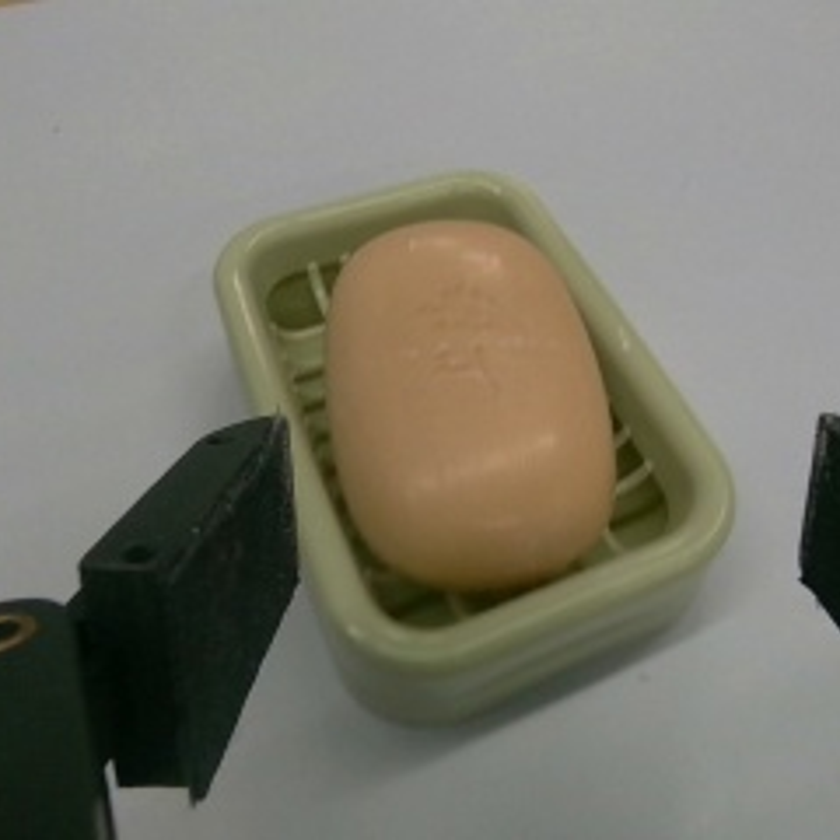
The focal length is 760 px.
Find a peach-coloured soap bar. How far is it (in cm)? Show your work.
Location: (470, 435)
Opposite edges: (330, 425), (600, 386)
Size in the image = √((600 − 330)² + (425 − 386)²) = 273 px
Real size ≈ 5.5 cm
Distance from the camera = focal length × real size ÷ size in the image = 760 × 5.5 ÷ 273 = 15.3 cm
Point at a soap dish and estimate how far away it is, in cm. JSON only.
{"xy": [439, 656], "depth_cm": 13.1}
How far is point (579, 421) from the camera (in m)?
0.148
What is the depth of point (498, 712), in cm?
15.5
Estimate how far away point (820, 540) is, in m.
0.096
